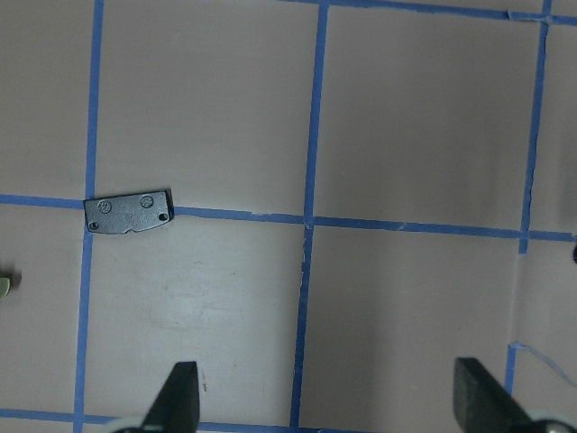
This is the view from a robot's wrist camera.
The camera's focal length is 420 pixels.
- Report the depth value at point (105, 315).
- Roughly 0.46 meters.
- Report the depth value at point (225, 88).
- Roughly 0.45 meters.
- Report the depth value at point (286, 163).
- Roughly 0.46 meters.
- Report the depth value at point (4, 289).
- Roughly 0.44 meters.
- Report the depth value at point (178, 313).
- Roughly 0.46 meters.
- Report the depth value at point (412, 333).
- Roughly 0.47 meters.
